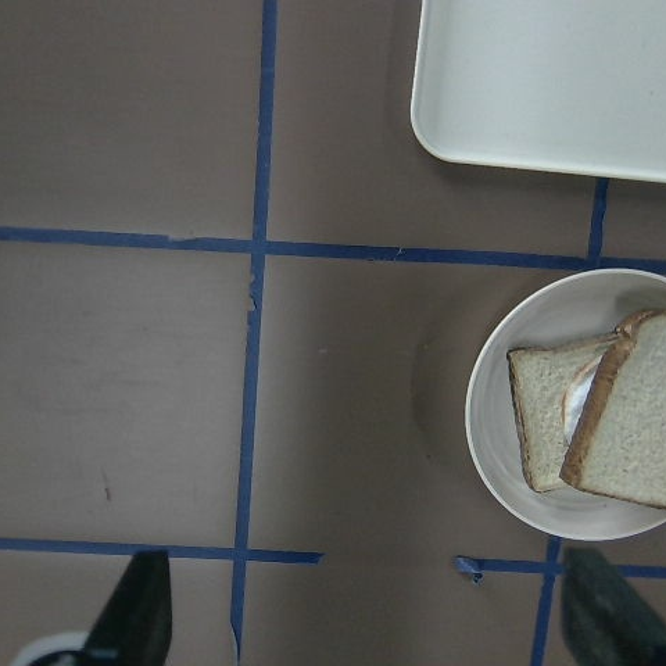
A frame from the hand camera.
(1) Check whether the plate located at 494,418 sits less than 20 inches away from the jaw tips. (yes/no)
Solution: yes
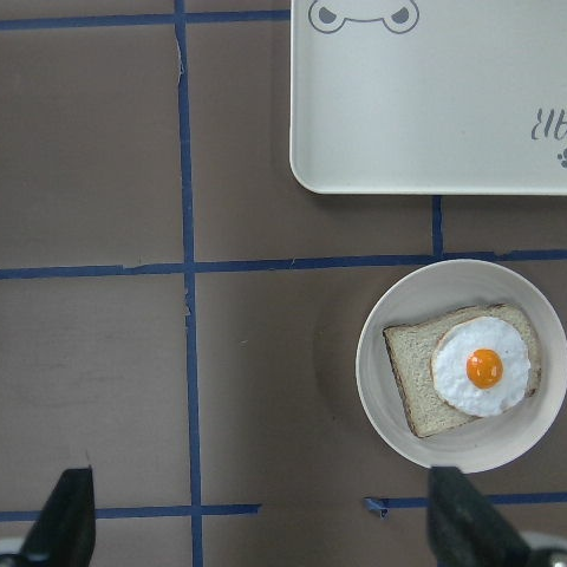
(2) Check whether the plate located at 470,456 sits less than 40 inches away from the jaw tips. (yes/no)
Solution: yes
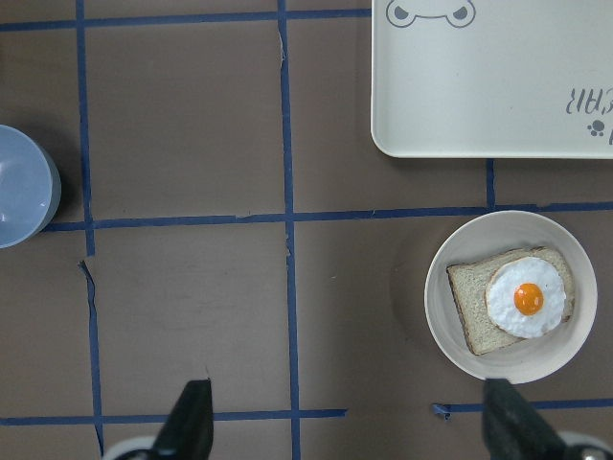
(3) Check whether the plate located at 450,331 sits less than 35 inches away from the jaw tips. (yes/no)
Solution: yes
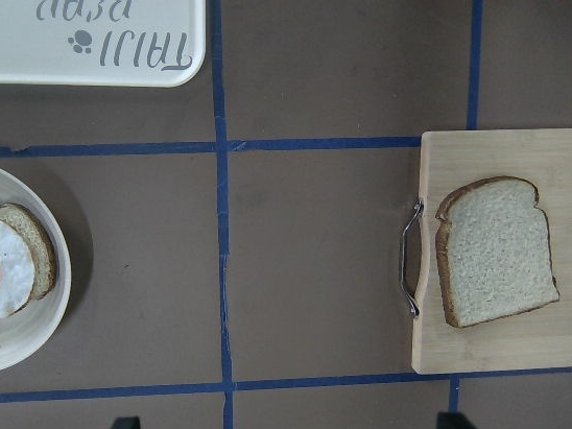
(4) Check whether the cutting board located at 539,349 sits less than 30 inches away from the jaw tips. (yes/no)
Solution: yes
